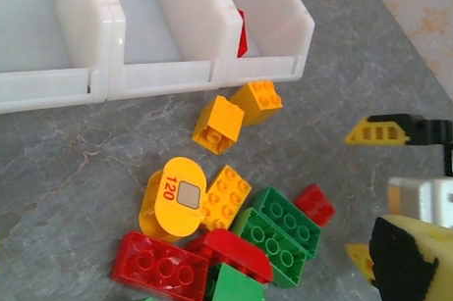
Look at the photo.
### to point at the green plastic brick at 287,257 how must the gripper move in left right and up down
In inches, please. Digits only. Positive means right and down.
3.6, 7.6

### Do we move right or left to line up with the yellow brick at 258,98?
right

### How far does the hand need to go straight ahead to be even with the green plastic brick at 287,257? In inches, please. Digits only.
6.4

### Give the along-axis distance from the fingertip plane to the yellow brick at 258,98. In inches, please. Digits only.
10.7

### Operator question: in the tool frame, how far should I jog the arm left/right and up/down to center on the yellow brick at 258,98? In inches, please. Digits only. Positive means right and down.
3.1, 3.8

